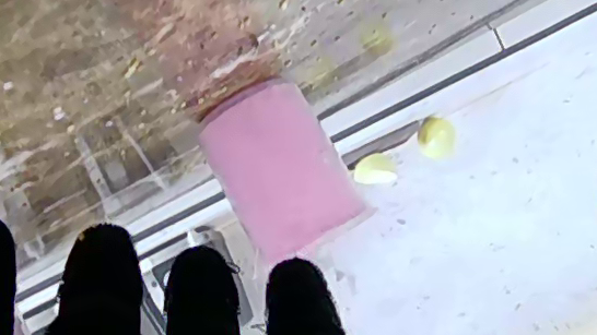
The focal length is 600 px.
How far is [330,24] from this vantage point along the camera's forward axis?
26.1cm

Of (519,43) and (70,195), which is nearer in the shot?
(70,195)

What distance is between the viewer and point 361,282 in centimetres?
65.6

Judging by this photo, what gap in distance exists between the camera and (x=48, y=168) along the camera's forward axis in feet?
0.744

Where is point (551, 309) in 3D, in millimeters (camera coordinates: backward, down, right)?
(-672, 150, 264)

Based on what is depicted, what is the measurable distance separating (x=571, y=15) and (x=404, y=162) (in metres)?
0.244

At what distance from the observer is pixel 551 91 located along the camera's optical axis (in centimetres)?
69.4

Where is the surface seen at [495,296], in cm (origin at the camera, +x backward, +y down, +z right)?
(-67.0, 13.7, 20.6)

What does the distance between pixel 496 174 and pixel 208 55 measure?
0.535 metres

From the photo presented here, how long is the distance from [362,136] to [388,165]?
4.2cm

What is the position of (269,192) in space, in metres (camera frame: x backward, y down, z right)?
(-0.276, 0.011, -0.014)

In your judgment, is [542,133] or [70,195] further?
[542,133]

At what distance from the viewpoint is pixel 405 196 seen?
0.673 m

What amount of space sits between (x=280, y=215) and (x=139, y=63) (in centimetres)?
11.8

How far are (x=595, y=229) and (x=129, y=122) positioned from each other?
1.962 feet

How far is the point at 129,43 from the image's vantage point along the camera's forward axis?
16.1 cm

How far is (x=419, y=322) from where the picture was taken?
65.8cm

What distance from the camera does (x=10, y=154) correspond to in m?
0.189

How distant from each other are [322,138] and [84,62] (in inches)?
5.91

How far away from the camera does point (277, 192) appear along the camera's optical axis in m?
0.276
